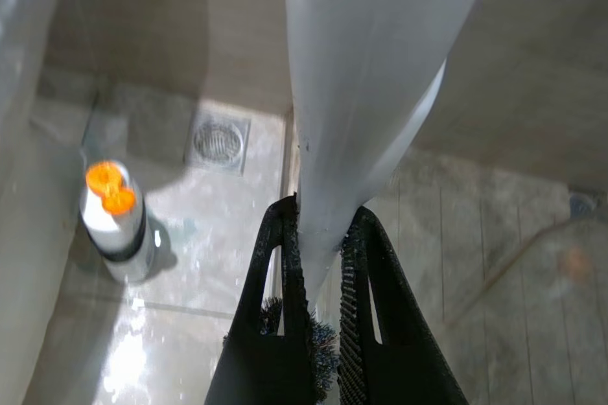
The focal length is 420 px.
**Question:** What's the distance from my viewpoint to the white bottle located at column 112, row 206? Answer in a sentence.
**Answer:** From the viewpoint of this photo, the white bottle located at column 112, row 206 is 369 mm away.

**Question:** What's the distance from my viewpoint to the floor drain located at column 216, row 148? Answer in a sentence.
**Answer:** From the viewpoint of this photo, the floor drain located at column 216, row 148 is 707 mm away.

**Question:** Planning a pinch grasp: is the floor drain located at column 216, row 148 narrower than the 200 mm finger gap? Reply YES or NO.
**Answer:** YES.

